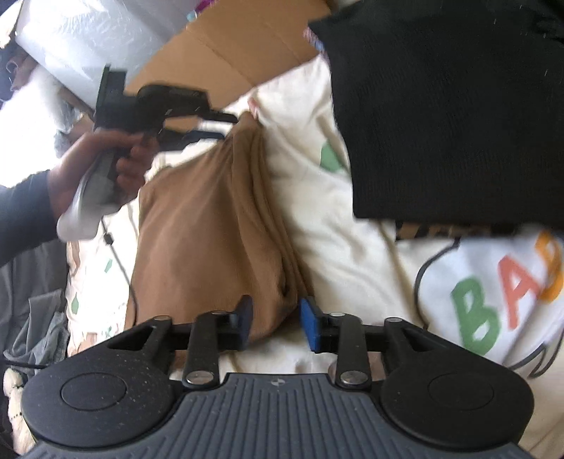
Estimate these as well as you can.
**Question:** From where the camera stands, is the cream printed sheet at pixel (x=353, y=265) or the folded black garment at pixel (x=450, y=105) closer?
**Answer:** folded black garment

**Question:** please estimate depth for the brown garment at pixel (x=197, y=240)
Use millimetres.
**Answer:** 300

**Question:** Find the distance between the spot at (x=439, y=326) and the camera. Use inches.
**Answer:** 5.6

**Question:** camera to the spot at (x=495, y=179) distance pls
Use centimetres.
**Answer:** 11.8

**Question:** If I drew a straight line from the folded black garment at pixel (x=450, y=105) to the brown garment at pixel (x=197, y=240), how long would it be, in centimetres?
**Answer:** 28.5

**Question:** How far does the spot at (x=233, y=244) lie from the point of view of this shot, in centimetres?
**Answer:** 27.3

